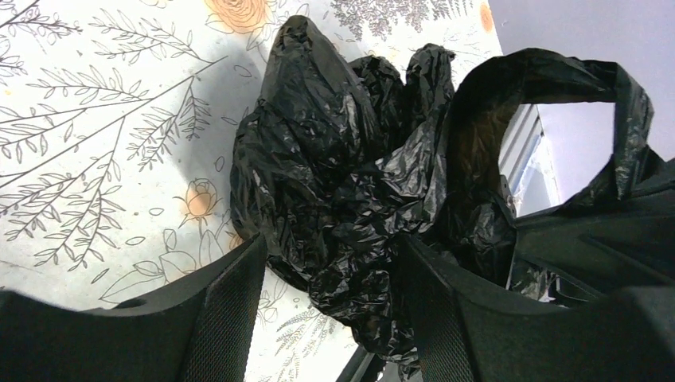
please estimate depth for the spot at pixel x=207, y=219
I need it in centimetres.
around 17.4 cm

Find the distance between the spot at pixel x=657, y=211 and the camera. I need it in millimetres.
around 142 mm

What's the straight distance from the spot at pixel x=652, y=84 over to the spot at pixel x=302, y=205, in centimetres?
around 57.4 cm

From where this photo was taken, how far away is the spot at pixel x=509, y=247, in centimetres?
around 17.3 cm

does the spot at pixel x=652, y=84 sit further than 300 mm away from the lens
yes

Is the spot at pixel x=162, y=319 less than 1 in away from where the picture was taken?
no

